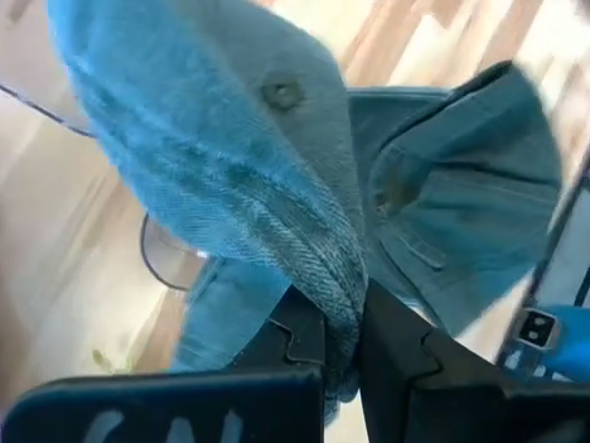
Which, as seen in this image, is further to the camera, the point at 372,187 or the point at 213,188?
the point at 372,187

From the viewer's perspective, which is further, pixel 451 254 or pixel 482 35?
pixel 482 35

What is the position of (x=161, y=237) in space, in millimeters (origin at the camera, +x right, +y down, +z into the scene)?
(-108, 13, 337)

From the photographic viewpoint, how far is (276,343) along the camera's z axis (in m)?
0.067

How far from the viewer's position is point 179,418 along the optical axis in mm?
36

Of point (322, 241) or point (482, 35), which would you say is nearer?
point (322, 241)

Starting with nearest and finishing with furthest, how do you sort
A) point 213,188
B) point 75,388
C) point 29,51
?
1. point 75,388
2. point 213,188
3. point 29,51

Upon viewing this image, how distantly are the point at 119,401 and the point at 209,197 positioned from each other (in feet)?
0.244

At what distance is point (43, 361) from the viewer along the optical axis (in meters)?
0.311

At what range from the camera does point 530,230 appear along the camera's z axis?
28.6 cm

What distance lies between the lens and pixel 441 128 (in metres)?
0.294

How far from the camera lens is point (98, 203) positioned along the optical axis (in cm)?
31.7

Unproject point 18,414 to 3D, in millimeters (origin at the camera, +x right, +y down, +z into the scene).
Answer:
(-24, 17, 36)

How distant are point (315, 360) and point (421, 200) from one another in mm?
278

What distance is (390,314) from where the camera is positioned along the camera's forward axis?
0.080 meters

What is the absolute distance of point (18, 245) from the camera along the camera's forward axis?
0.299 m

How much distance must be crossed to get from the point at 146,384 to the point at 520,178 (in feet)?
1.020

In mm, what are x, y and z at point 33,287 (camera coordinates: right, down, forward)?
(-191, 48, 305)

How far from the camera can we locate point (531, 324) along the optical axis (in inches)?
19.24

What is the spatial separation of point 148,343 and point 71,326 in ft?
0.193

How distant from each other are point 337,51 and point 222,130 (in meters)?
0.315

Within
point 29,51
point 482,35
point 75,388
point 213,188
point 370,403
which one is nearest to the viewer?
point 75,388
